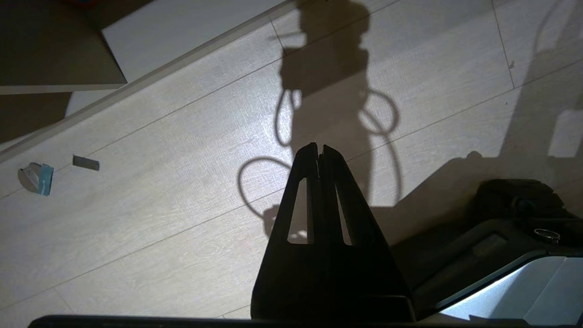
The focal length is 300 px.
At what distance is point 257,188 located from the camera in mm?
529

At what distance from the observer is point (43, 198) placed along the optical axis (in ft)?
1.795

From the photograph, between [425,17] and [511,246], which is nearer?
[511,246]

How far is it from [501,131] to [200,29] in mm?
491

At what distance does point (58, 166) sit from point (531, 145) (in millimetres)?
815

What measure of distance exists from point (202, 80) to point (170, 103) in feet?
0.216

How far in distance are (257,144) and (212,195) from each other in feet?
0.411

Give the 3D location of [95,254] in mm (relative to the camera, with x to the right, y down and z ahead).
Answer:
(-382, 176, 576)

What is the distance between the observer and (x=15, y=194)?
1.794ft

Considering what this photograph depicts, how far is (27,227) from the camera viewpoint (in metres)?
0.565

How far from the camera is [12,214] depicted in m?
0.558

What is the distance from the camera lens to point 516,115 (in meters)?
0.482

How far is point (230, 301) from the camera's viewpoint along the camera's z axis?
597mm

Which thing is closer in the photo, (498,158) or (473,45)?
(473,45)

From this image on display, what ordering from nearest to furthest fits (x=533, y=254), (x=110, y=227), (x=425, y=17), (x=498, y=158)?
(x=533, y=254)
(x=425, y=17)
(x=498, y=158)
(x=110, y=227)

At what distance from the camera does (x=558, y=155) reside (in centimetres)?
49.8

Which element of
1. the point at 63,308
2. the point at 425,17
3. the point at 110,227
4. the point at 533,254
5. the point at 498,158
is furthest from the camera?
the point at 63,308

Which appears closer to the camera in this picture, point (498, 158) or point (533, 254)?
point (533, 254)

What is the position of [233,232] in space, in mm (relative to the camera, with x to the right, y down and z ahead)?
(-107, 127, 553)

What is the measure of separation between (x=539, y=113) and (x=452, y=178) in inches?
6.54

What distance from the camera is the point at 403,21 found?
1.473 feet

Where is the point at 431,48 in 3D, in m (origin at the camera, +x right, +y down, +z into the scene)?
(0.215, -0.177, 0.458)

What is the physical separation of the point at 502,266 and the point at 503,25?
364mm
